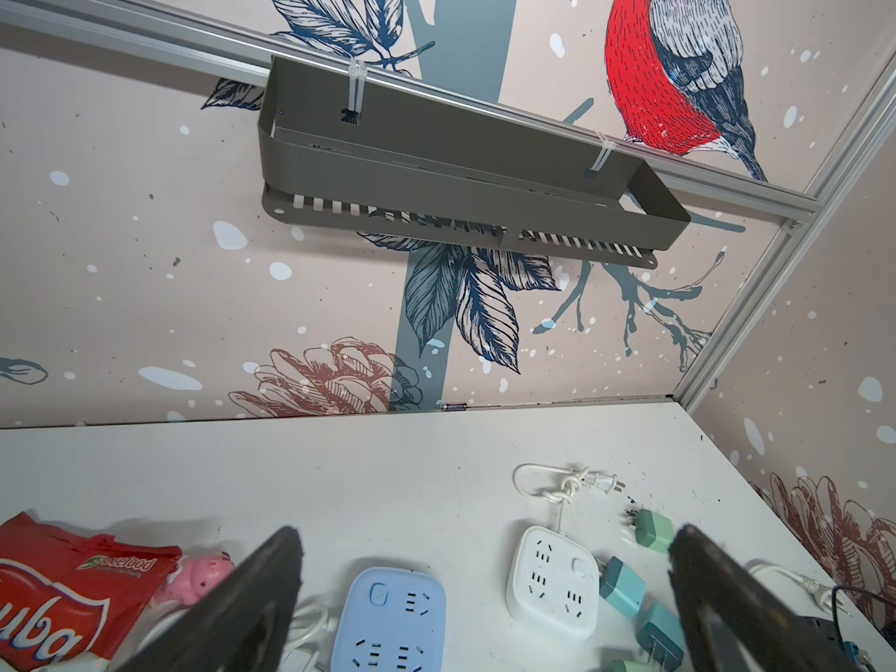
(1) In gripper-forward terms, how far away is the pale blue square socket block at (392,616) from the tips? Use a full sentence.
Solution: Measured along the approach axis, the fingertips are short of the pale blue square socket block at (392,616) by 145 mm.
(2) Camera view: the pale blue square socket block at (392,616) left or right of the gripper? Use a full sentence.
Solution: To grasp the pale blue square socket block at (392,616), the jaws have to slide left.
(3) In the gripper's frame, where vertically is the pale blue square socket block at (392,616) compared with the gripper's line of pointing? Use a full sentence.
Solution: Measured in the wrist cam image, the pale blue square socket block at (392,616)'s vertical distance from the end effector's aim line is 302 mm down.
